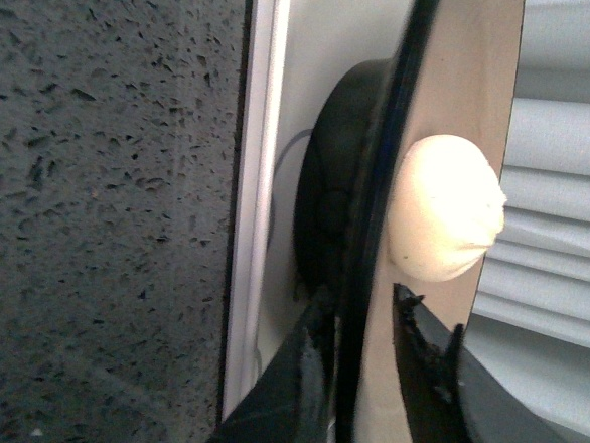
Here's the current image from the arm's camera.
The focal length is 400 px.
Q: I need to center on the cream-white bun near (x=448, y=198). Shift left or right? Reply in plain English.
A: Going by the photo, right.
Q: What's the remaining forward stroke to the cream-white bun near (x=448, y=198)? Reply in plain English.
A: About 4.5 cm.
